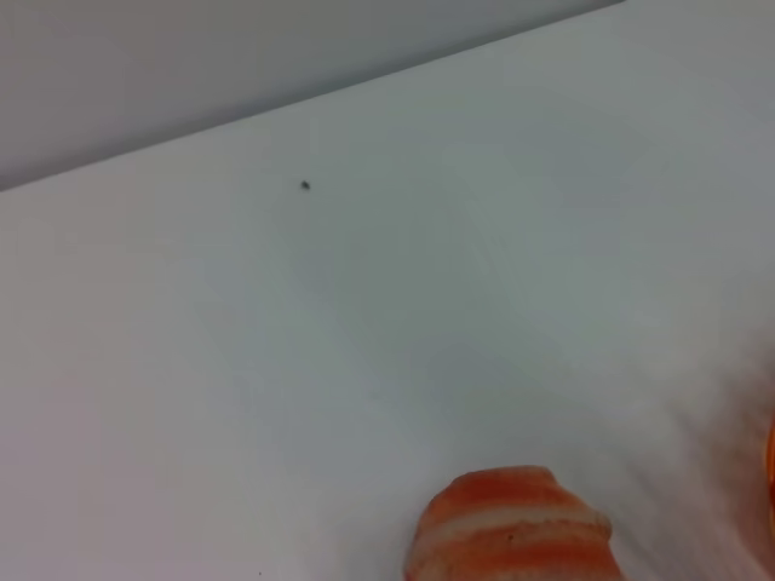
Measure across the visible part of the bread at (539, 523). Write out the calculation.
True size ~ 5.6 cm
Endpoints: (418, 523), (609, 523)
Size in pixels = 609 - 418 = 191 px
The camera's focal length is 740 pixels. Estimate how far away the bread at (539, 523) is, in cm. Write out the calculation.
Distance = focal length * true size / size in pixels = 740 * 5.6 / 191 = 21.7 cm
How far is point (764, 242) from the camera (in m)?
0.350
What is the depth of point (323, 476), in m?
0.251
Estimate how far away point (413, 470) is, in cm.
25.6
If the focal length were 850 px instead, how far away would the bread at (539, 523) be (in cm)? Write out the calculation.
Distance = focal length * true size / size in pixels = 850 * 5.6 / 191 = 24.9 cm
